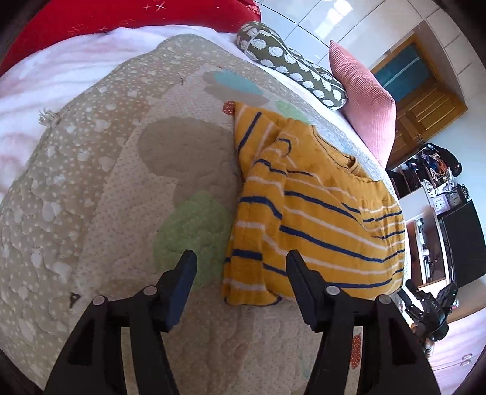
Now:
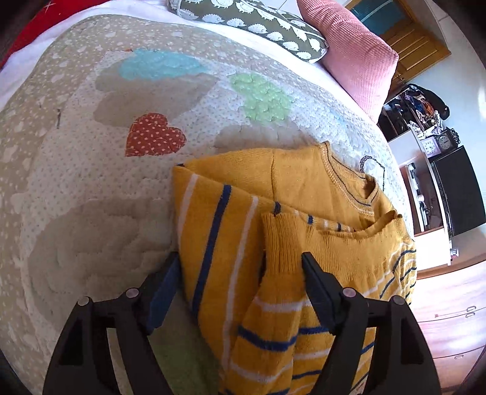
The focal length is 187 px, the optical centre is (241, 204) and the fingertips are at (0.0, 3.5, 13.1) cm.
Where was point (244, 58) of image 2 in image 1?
[284, 93]
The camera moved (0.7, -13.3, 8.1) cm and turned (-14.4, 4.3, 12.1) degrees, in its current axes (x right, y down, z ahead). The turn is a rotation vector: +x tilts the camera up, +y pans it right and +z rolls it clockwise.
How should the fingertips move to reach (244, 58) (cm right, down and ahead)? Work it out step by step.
Same point in image 1: (284, 93)
Lens distortion: noticeable, but triangulation still works here
Without the rotation = (284, 93) rotated by (14.4, -4.3, -12.1) degrees = (243, 11)
Shift in y = 11 - 58 = -47 px
Pixels from centre = 11 - 204 = -193 px
Depth = (focal length · move down - pixels from centre · move ahead) / shift = (187 · (-13.3) - (-193) · 8.1) / (-47) = (-2487.1 - (-1563.3)) / (-47) = -923.8 / (-47) = 19.7 cm
Right of the camera ≈ 0.4 cm
Down from the camera ≈ -19.8 cm
From the fingertips = (right, down, depth) - fingertips = (0.4, -19.8, 19.7) - (0.0, 3.5, 13.1) = (0.4, -23.3, 6.6) cm
Would closing now pinch that exact spot? no
